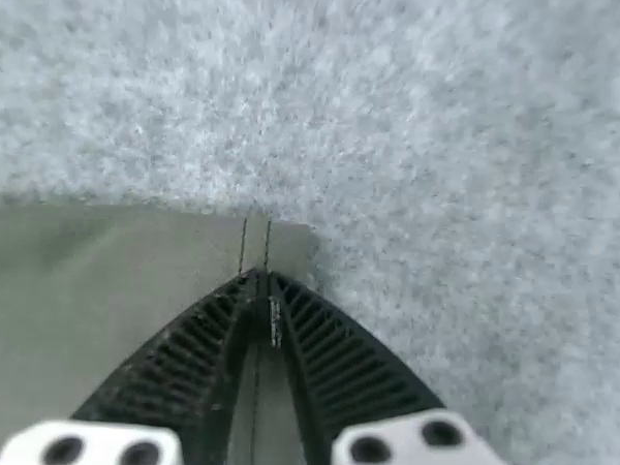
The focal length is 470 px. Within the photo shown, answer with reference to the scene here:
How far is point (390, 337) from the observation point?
0.16m

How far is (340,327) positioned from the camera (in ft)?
0.35

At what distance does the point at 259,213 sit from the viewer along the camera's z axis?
5.52 inches

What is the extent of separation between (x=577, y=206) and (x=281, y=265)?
101 millimetres

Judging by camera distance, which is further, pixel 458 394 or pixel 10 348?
pixel 458 394

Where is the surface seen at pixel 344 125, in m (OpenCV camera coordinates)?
(0.010, -0.032, 0.140)

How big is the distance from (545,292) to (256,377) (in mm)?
101

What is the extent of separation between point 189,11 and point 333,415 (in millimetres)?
109

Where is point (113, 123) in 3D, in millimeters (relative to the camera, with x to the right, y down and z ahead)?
(-55, -31, 130)

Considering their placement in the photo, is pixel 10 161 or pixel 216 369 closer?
pixel 216 369

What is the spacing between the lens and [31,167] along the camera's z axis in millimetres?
130

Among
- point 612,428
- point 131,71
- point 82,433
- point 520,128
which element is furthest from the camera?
point 612,428

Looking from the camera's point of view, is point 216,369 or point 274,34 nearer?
point 216,369

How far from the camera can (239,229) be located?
13.8cm

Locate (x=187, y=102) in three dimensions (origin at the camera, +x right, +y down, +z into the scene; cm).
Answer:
(-3.5, -3.7, 13.2)

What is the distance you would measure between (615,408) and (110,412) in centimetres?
17.9

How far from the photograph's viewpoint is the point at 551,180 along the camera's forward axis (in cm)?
15.6

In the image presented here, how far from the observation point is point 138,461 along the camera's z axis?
75mm

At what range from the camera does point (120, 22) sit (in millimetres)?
126

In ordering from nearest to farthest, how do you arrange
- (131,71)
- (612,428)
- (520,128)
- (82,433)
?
(82,433) < (131,71) < (520,128) < (612,428)

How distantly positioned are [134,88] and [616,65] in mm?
150

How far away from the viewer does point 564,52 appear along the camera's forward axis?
0.15 metres

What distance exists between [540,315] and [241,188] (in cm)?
11.1
